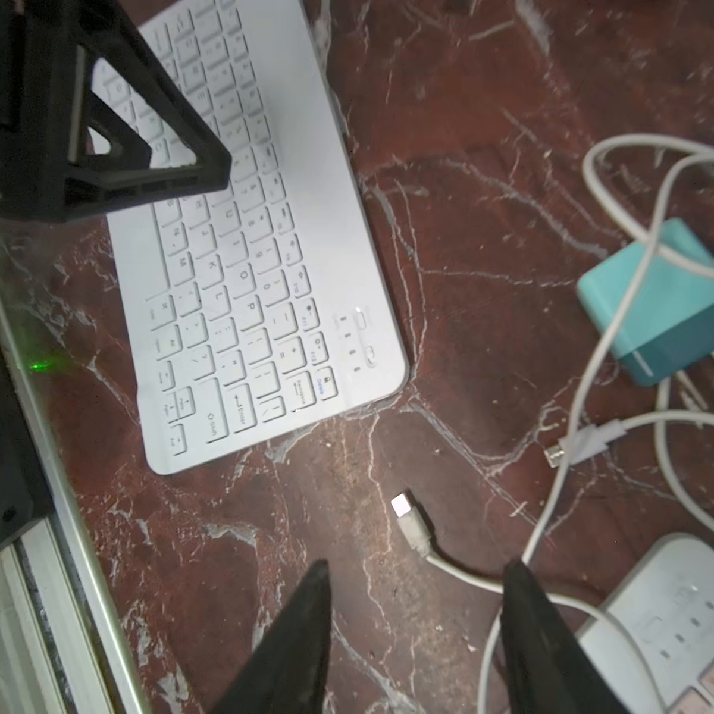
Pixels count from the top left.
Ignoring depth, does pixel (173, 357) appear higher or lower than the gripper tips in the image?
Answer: higher
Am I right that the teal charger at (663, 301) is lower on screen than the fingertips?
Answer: nope
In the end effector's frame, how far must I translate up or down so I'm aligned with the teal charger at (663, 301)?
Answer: up by 4.0 cm
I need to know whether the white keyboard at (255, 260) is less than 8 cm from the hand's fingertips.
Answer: nope
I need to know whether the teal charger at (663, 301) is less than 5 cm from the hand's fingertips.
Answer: nope
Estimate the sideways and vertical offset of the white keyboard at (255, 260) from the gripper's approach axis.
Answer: left by 8.4 cm and up by 3.4 cm
